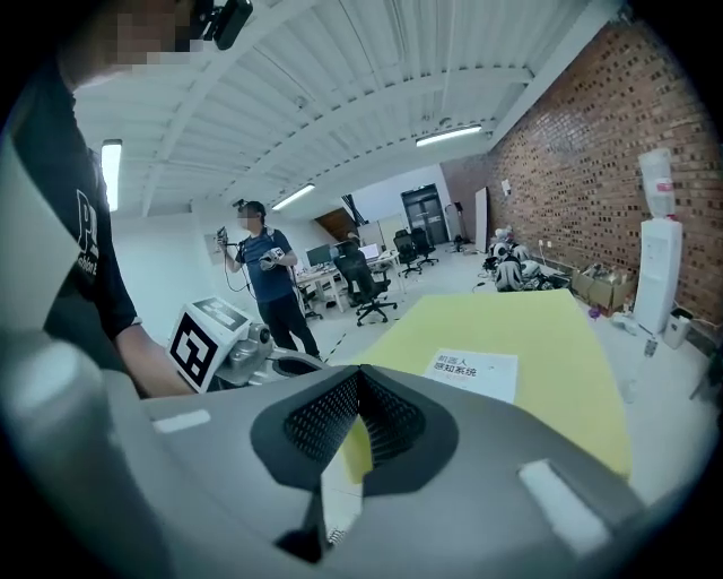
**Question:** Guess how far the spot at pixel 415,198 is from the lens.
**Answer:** 513.9 cm

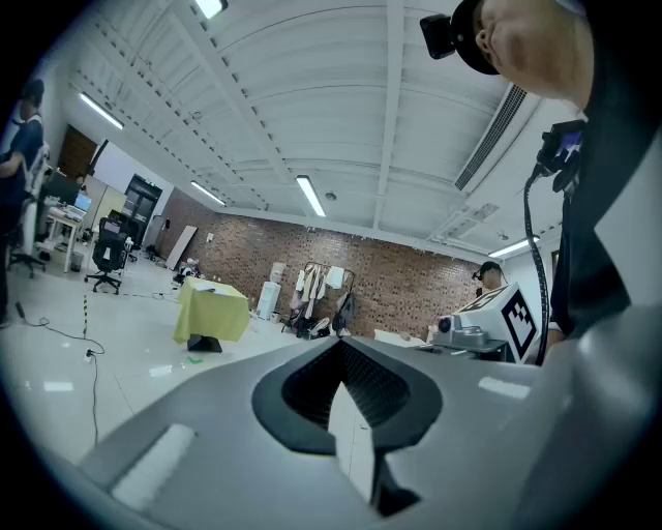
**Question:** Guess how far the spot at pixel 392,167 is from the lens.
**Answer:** 196.3 cm

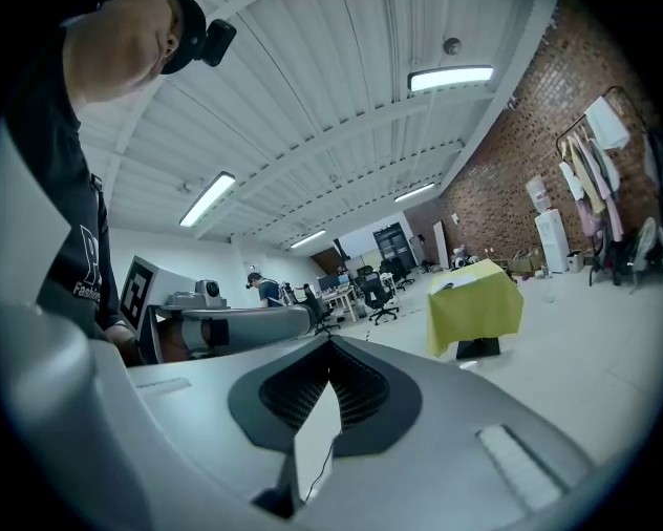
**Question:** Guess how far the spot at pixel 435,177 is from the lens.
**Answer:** 393.9 cm

